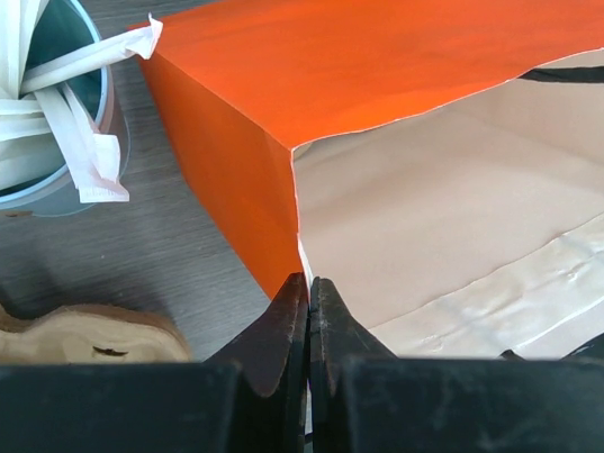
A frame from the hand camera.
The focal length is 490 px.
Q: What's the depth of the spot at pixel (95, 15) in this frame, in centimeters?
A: The camera sees the spot at pixel (95, 15) at a depth of 35.0 cm.
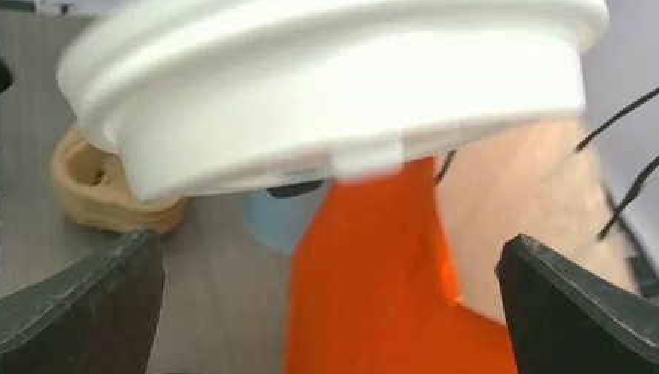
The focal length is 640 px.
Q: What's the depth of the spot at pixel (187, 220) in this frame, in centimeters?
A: The camera sees the spot at pixel (187, 220) at a depth of 58.7 cm.
